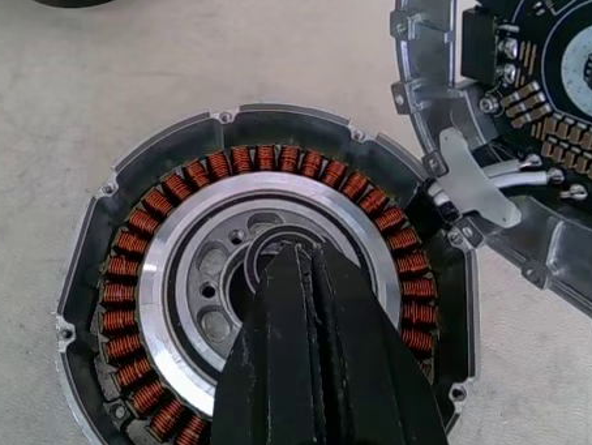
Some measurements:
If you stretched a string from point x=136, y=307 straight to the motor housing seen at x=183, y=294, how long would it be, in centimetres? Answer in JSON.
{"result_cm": 1.0}
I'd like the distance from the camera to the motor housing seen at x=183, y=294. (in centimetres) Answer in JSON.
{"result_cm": 10.7}
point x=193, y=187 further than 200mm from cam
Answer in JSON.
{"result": false}
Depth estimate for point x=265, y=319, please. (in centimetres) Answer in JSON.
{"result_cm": 7.4}
